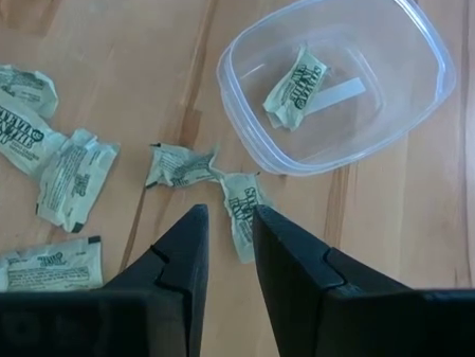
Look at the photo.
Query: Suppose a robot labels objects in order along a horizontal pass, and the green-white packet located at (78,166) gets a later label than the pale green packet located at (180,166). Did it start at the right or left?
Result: Right
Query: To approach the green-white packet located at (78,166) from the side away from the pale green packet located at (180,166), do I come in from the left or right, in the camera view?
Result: Left
